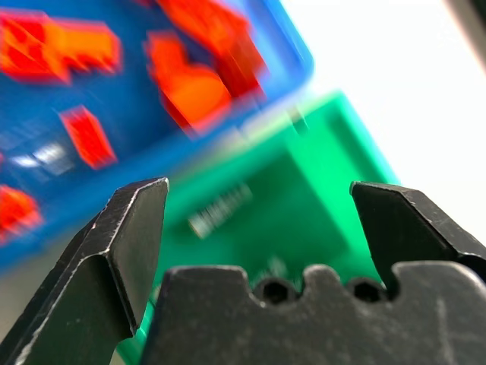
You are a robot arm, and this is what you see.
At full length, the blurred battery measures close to 44 millimeters.
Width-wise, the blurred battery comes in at 15 millimeters.
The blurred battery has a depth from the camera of 186 millimeters.
